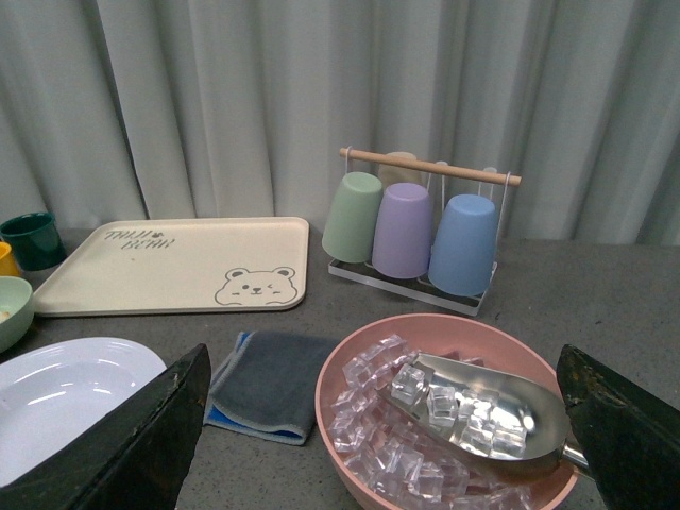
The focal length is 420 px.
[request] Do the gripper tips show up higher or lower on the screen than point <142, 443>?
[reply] higher
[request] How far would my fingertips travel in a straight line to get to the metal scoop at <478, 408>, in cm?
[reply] 27.1 cm
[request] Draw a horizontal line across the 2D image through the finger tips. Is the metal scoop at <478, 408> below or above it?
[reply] below
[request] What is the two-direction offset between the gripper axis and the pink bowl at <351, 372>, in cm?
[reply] right: 0.1 cm, down: 20.8 cm
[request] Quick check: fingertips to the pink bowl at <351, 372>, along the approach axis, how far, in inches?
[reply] 8.0 in
